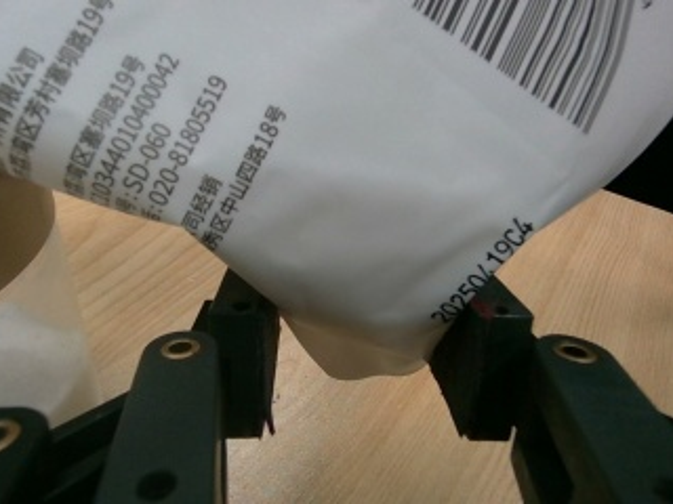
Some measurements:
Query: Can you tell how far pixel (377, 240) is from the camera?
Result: 6.4 cm.
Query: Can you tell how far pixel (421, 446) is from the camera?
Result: 15.1 cm.
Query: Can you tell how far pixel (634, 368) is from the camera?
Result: 19.8 cm.
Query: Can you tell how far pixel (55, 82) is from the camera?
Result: 6.0 cm.
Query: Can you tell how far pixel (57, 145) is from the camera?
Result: 6.2 cm.
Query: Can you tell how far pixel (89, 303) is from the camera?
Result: 17.6 cm.
